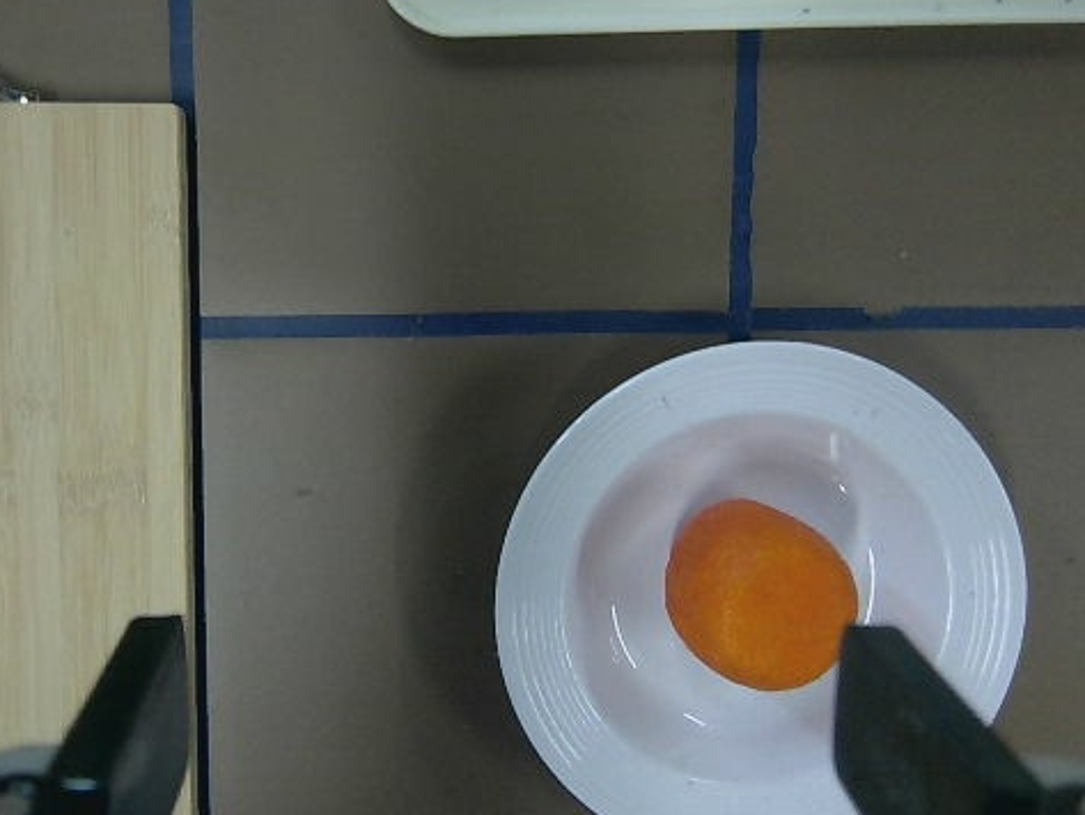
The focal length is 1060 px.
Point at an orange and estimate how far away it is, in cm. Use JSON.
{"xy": [760, 588], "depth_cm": 41.9}
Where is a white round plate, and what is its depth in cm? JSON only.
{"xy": [698, 761], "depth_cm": 47.5}
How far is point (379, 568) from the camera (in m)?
0.484
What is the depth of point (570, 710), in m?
0.462
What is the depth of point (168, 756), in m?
0.139
